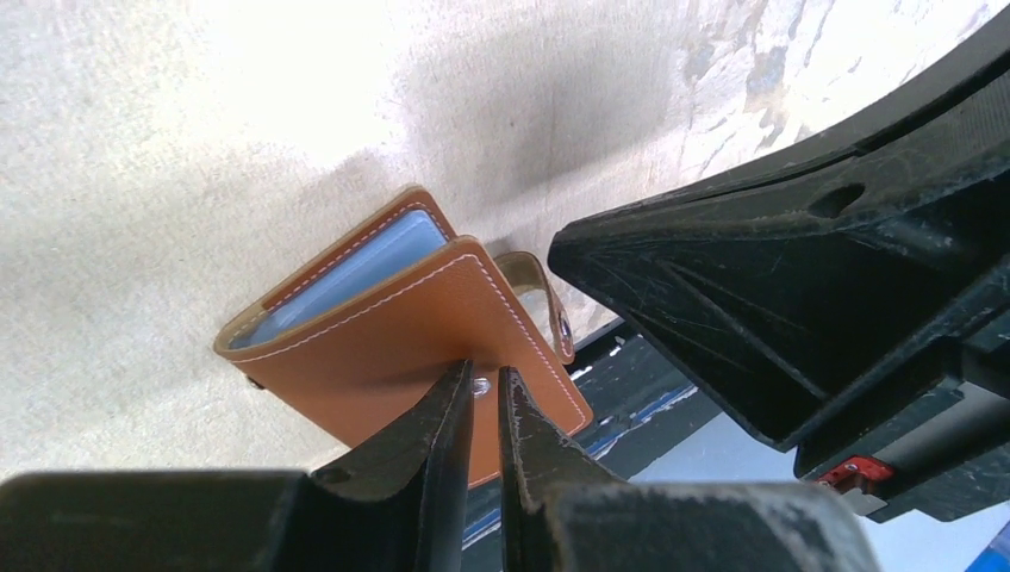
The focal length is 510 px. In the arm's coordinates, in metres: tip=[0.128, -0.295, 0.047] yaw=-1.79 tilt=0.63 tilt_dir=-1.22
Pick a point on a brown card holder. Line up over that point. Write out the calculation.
Brown card holder: at (351, 364)
Spot straight below the gripper: (427, 309)
Error right in the image ~ -0.034 m
Error up in the image ~ 0.009 m, ignoring height (the point only appears below the landing spot because of the viewpoint)
Image right, in the arm's axes = (cos(yaw), sin(yaw)) = (cos(-1.79), sin(-1.79)) = (-0.217, -0.976)
Image up, in the arm's axes = (-sin(yaw), cos(yaw)) = (0.976, -0.217)
Move = error right * image right + error up * image up = -0.034 * (-0.217, -0.976) + 0.009 * (0.976, -0.217) = (0.016, 0.031) m
Goal = tip + move = (0.128, -0.295) + (0.016, 0.031) = (0.144, -0.264) m
Length of the move = sqrt(0.016**2 + 0.031**2) = 0.035 m
Already lined up (within 0.02 m)? 0.035 >= 0.02, so no
